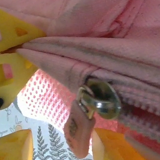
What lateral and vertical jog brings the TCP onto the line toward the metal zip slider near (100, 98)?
1.1 centimeters right and 3.8 centimeters up, roughly.
